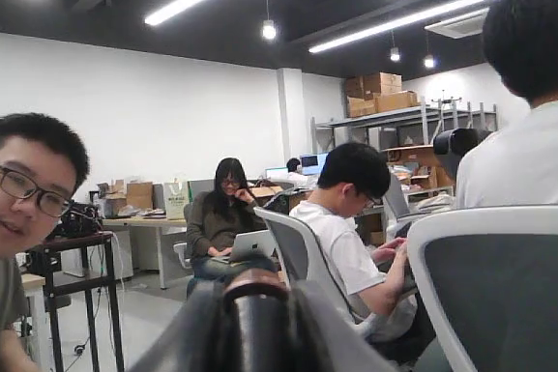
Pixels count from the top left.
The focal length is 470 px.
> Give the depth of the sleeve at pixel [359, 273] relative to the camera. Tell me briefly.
Around 5.2 ft.
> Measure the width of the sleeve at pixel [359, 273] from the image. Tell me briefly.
0.4 ft or so.
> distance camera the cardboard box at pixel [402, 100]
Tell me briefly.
It's 22.6 ft away.
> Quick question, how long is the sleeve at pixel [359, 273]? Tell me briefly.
About 0.6 ft, I think.
